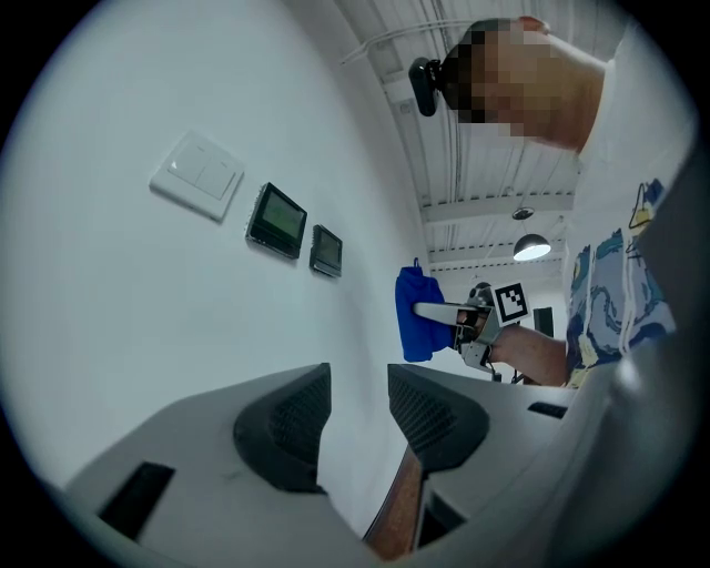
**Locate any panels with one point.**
(x=276, y=221)

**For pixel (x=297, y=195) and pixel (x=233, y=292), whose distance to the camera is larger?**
pixel (x=297, y=195)

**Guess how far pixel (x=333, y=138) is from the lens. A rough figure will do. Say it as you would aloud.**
thirty-eight centimetres

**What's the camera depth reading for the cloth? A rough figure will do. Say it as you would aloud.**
twenty-five centimetres

